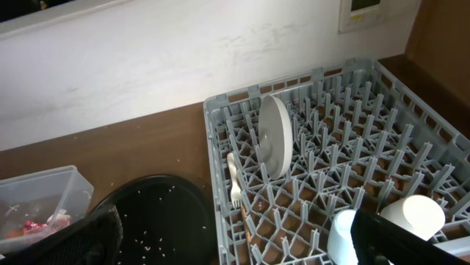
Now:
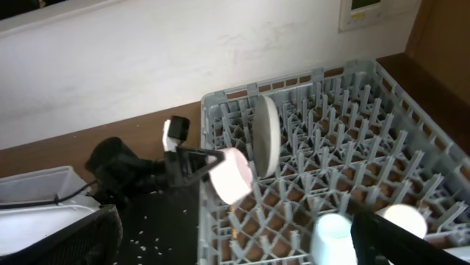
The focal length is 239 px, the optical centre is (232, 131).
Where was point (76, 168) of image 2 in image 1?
[80, 168]
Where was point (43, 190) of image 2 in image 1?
[44, 191]
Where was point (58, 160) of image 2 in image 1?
[59, 161]
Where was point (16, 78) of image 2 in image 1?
[17, 79]
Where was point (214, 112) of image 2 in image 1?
[216, 116]
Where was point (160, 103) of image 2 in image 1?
[160, 104]
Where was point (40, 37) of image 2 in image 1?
[41, 39]
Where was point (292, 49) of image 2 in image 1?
[292, 50]
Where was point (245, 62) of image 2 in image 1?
[245, 64]
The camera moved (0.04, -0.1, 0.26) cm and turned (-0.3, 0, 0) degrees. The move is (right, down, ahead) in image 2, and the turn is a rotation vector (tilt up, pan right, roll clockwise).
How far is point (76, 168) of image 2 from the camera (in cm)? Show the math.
In image 1: (80, 168)
Lens distortion: small
Without the rotation = (80, 168) rotated by (0.3, 0, 0) degrees = (80, 167)
Parallax in x = 80 - 76 = 4 px, too small to triangulate
Estimated depth: about 76.9 cm
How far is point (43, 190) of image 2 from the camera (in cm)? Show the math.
In image 1: (44, 191)
Lens distortion: small
Without the rotation = (44, 191) rotated by (0.3, 0, 0) degrees = (44, 190)
Parallax in x = 44 - 43 = 1 px, too small to triangulate
Estimated depth: about 67.8 cm
